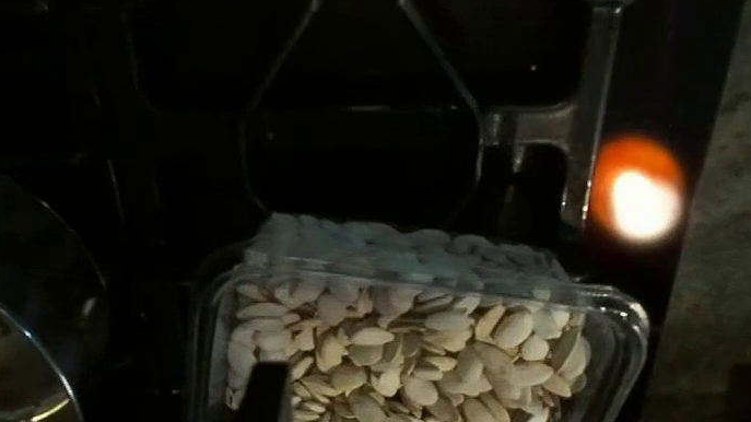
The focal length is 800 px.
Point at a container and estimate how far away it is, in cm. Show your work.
Pixel: (383, 306)
Edges: (192, 341), (622, 401)
Span in pixels = √((622 - 192)² + (401 - 341)²) = 434 px
Physical span ≈ 18.8 cm
Distance from the camera = focal length × physical span / span in pixels = 800 × 18.8 / 434 = 34.7 cm
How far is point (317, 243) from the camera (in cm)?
33.4
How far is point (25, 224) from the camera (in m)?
0.334
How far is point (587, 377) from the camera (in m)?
0.350
